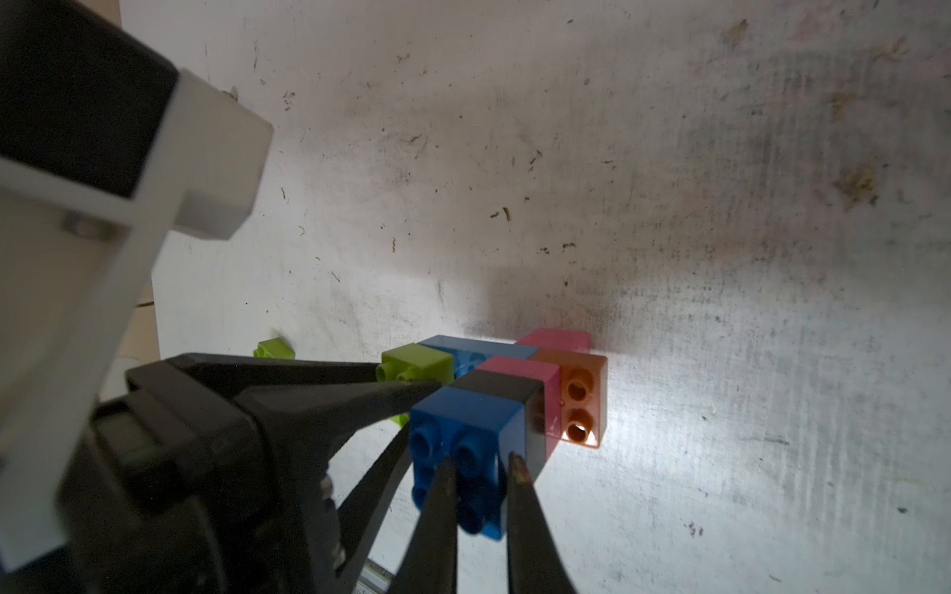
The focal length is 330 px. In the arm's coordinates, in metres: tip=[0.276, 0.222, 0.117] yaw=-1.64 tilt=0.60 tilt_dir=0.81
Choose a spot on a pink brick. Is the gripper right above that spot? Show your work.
Pink brick: at (553, 337)
Going straight down, the gripper lands at: (485, 479)
Error right in the image ≈ -0.010 m, after correcting for the viewing angle (in raw pixels, the point is right of the landing spot)
Error up in the image ≈ 0.017 m
Image right, in the arm's axes = (cos(yaw), sin(yaw)) = (cos(-1.64), sin(-1.64)) = (-0.069, -0.998)
Image up, in the arm's axes = (-sin(yaw), cos(yaw)) = (0.998, -0.069)
Move = error right · image right + error up · image up = -0.010 · (-0.069, -0.998) + 0.017 · (0.998, -0.069) = (0.018, 0.009) m
Goal = tip + move = (0.276, 0.222) + (0.018, 0.009) = (0.294, 0.231) m
Length of the move = √(0.018² + 0.009²) = 0.02012 m
Lined up (within 0.02 m)? 0.02012 ≥ 0.02, so no
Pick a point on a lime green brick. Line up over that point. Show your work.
Lime green brick: at (411, 362)
Going straight down, the gripper lands at: (485, 479)
Error right in the image ≈ -0.066 m
Error up in the image ≈ 0.010 m
Image right, in the arm's axes = (cos(yaw), sin(yaw)) = (cos(-1.64), sin(-1.64)) = (-0.069, -0.998)
Image up, in the arm's axes = (-sin(yaw), cos(yaw)) = (0.998, -0.069)
Move = error right · image right + error up · image up = -0.066 · (-0.069, -0.998) + 0.010 · (0.998, -0.069) = (0.015, 0.065) m
Goal = tip + move = (0.276, 0.222) + (0.015, 0.065) = (0.291, 0.287) m
Length of the move = √(0.015² + 0.065²) = 0.067 m
Lined up to begin with (within 0.02 m)? 0.067 ≥ 0.02, so no
